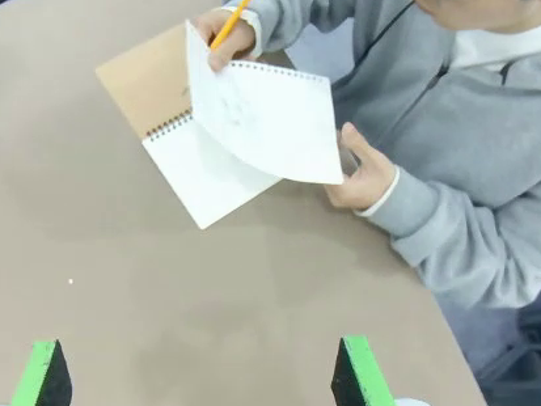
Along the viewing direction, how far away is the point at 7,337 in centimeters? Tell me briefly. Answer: 49.3 cm.
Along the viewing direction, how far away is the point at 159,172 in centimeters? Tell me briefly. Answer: 58.5 cm.
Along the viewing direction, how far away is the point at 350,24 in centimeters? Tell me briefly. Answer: 180.6 cm.
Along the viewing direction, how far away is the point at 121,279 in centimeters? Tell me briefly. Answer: 53.4 cm.
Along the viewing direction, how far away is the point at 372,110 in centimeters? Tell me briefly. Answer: 65.5 cm.
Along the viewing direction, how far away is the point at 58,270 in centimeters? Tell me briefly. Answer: 52.8 cm.
